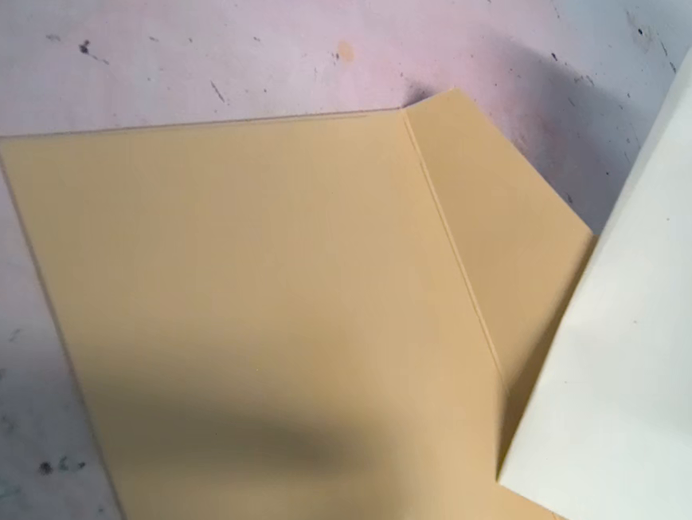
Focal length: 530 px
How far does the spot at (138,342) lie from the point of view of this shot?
about 11 cm
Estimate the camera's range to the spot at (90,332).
about 10 cm
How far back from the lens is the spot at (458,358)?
about 15 cm
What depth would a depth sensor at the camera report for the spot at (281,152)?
about 14 cm
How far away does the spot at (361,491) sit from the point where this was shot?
about 12 cm
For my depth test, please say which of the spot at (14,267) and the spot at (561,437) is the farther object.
the spot at (561,437)
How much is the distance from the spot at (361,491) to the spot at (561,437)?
about 6 cm
